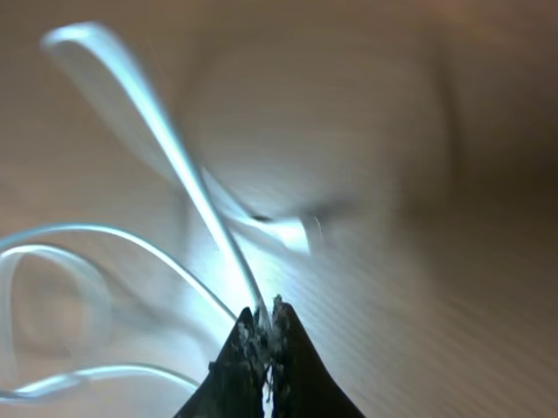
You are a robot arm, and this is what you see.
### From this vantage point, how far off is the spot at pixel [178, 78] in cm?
17.0

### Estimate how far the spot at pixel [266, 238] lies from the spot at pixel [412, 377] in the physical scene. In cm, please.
8.1

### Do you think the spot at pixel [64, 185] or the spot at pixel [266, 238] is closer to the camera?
spot at pixel [266, 238]

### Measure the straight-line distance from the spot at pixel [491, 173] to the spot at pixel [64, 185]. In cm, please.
20.2

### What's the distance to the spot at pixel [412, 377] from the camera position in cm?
15.4

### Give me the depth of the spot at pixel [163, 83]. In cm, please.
17.3

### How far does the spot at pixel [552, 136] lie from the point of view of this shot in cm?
13.1

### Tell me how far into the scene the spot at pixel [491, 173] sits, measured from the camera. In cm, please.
13.8

